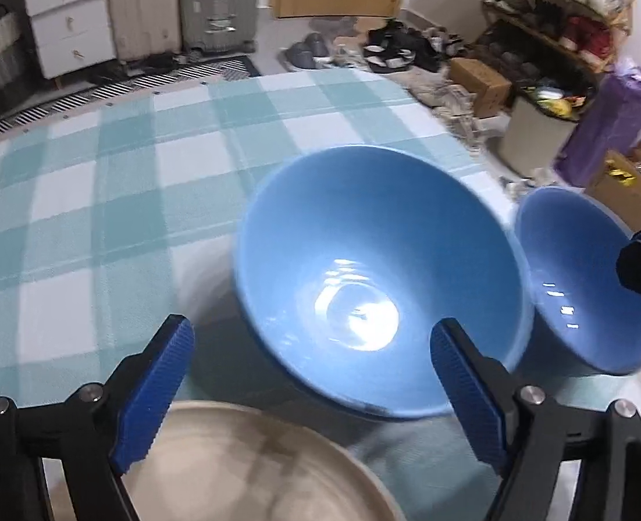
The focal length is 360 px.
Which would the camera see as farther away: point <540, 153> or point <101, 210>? Point <540, 153>
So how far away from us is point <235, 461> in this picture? ~8.2 inches
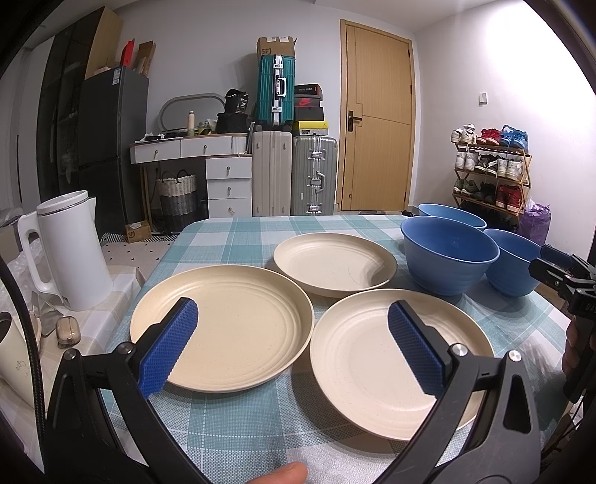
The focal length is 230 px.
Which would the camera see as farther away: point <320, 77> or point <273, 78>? Point <320, 77>
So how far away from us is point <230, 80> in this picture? ~82.5 inches
